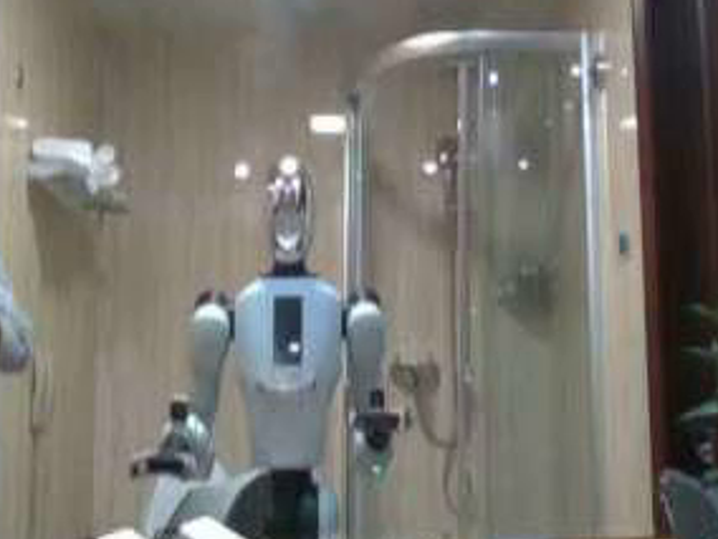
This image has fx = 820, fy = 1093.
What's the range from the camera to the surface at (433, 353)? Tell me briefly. I'd estimate 310 centimetres.
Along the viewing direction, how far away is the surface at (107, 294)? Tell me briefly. Maybe 318 centimetres.
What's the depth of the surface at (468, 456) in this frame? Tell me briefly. Somewhere near 303 centimetres.
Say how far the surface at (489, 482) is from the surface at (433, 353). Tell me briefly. Looks like 41 centimetres.
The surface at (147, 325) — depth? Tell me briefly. Close to 316 centimetres.
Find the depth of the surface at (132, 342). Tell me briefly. Around 315 centimetres.
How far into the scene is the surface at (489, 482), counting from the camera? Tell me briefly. Approximately 298 centimetres.
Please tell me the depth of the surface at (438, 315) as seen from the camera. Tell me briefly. 311 centimetres from the camera.
